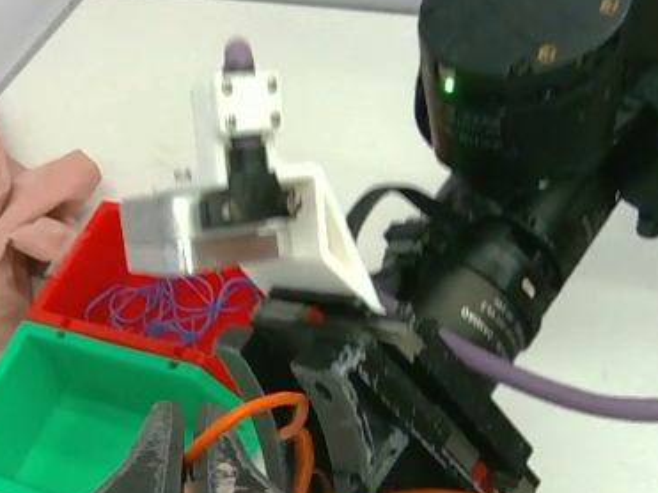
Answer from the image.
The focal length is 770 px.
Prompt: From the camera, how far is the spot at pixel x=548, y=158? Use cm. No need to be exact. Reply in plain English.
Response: In camera coordinates, the spot at pixel x=548, y=158 has a depth of 25 cm.

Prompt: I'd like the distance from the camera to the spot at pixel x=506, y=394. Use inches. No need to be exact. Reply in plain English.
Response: The spot at pixel x=506, y=394 has a depth from the camera of 21 in.

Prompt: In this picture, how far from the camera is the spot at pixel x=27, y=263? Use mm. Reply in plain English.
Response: Looking through the camera, the spot at pixel x=27, y=263 is about 571 mm away.

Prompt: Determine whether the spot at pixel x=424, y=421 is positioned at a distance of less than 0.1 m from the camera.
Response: No.

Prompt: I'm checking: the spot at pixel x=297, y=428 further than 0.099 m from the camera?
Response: Yes.

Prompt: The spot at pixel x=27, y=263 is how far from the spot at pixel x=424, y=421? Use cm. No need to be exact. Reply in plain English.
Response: Between the spot at pixel x=424, y=421 and the spot at pixel x=27, y=263, the distance is 43 cm.

